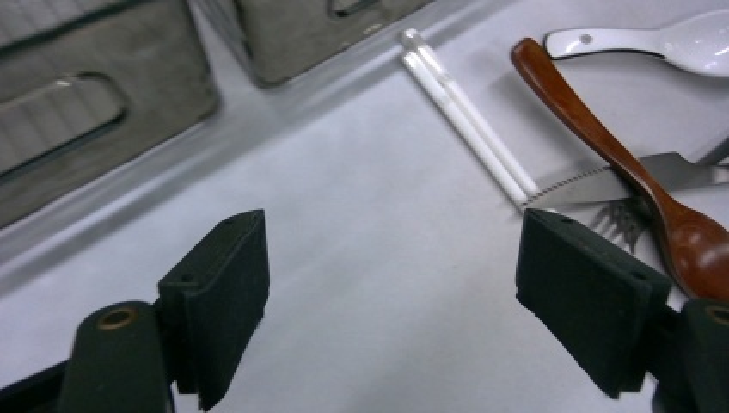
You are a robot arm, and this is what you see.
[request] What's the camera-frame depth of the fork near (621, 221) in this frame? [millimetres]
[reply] Roughly 194 mm.
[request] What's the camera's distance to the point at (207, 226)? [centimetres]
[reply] Roughly 16.1 cm from the viewpoint.
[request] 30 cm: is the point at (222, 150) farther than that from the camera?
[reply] no
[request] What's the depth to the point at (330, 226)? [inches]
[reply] It's roughly 6.7 in from the lens.
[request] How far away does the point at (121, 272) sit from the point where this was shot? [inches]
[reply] I'd say 6.0 in.
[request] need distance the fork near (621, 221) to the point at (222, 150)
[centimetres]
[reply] Roughly 20.3 cm in a straight line.
